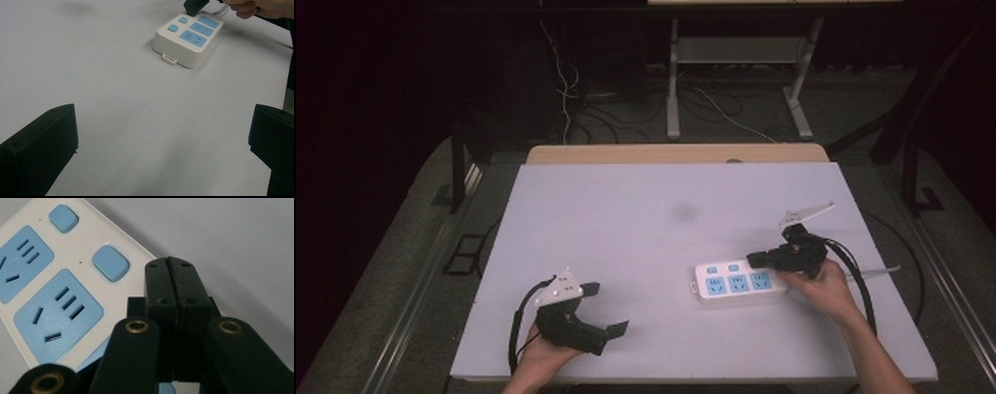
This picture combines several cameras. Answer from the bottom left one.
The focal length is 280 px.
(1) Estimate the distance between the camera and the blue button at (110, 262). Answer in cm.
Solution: Depth: 12.5 cm.
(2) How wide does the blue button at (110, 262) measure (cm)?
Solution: roughly 1.2 cm
